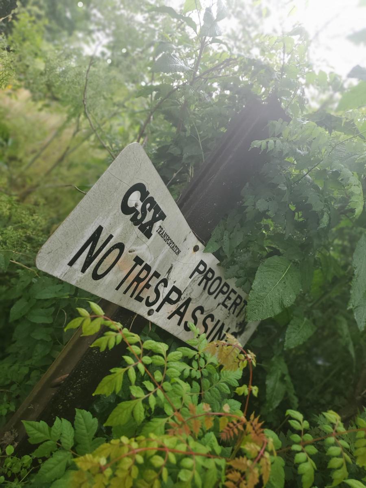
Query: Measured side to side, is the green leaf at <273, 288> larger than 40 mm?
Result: yes
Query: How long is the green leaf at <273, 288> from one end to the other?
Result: It's about 120 mm long.
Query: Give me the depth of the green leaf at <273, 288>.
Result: 623 mm from the camera.
